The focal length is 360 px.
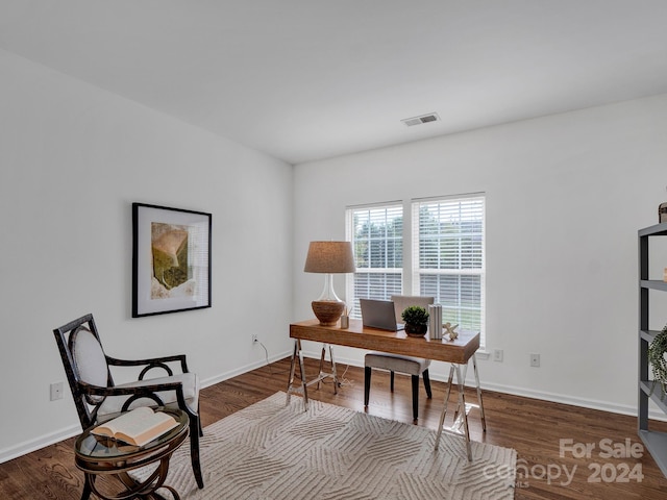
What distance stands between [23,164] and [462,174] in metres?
3.68

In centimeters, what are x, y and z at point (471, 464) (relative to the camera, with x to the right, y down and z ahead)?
(86, 134, 226)

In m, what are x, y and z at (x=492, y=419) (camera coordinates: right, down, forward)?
(1.27, 1.36, 2.90)

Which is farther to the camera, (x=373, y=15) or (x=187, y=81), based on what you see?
(x=187, y=81)

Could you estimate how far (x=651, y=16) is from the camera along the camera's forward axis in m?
2.00

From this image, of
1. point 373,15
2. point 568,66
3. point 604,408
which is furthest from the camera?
point 604,408

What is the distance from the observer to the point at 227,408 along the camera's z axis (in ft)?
10.3

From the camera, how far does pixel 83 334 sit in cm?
216

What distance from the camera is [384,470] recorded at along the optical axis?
7.27 feet

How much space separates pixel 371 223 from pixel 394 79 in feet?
6.45

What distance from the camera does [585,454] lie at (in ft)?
7.82

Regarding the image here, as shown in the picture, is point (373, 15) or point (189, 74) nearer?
point (373, 15)

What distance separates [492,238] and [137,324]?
11.2 ft

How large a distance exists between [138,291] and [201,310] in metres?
0.73

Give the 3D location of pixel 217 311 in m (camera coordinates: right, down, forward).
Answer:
(-1.24, 0.66, 3.84)

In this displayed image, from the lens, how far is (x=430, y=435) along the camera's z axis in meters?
2.61

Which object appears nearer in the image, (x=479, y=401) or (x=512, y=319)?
(x=479, y=401)

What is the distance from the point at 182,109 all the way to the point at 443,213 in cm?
276

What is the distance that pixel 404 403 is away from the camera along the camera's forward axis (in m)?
3.21

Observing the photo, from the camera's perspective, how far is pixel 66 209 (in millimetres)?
2658

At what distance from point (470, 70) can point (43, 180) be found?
312cm

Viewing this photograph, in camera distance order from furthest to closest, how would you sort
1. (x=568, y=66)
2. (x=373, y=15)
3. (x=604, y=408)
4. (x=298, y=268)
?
(x=298, y=268)
(x=604, y=408)
(x=568, y=66)
(x=373, y=15)

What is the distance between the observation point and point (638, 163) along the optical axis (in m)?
2.99
